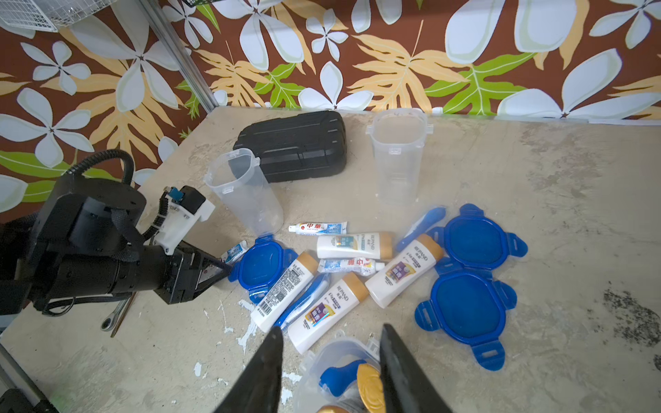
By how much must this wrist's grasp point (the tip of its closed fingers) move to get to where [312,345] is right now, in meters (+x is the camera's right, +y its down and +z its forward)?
(-0.023, 0.130, 0.226)

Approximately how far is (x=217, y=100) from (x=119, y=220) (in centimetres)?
71.0

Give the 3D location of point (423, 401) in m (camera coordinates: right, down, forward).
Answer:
(0.025, 0.047, 0.060)

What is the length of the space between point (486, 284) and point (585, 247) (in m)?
0.15

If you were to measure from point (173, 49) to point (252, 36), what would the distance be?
0.923 ft

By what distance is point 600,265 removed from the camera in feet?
0.99

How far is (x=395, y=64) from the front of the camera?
51.4cm

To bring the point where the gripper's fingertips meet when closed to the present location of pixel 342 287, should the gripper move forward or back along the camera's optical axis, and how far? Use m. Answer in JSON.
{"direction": "forward", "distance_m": 0.238}

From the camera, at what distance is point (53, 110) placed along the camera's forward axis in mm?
504

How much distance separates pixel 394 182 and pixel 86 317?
60.1cm

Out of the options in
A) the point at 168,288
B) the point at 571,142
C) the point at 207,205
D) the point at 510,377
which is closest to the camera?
the point at 510,377

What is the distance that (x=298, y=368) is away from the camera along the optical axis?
0.31m

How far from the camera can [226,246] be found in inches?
17.75

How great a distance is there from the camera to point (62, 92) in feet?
1.68

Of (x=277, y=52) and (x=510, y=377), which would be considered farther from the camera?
(x=277, y=52)

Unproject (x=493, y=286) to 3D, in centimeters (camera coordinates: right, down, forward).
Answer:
(21.6, 9.9, 30.5)

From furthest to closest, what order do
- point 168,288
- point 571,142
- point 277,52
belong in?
point 277,52, point 571,142, point 168,288

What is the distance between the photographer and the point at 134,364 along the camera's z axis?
1.185 ft

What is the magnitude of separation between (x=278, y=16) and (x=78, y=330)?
2.324 ft

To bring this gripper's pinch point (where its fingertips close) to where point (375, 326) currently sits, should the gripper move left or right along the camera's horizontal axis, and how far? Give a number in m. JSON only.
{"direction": "right", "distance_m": 0.063}

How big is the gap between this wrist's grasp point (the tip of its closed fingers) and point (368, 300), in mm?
261

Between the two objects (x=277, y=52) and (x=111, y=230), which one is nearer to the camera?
(x=111, y=230)

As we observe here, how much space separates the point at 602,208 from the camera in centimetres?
34.0

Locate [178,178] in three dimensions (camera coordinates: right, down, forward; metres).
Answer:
(-0.394, -0.068, 0.610)

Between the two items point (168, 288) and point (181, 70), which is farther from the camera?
point (181, 70)

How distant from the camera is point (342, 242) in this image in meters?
0.37

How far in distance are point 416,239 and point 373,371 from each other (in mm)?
201
